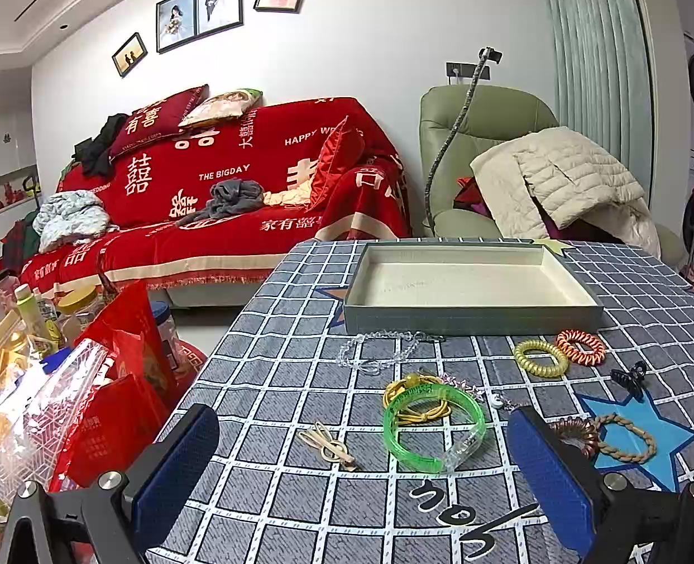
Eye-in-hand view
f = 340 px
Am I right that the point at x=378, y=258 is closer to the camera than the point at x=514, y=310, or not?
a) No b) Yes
a
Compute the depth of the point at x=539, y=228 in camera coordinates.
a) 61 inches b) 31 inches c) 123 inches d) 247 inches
b
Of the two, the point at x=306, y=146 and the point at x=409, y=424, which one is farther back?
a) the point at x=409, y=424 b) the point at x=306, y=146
b
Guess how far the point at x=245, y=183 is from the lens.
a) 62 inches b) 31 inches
a
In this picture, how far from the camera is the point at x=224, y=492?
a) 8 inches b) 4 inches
a
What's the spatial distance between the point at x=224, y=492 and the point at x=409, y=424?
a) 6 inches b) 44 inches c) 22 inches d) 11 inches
a
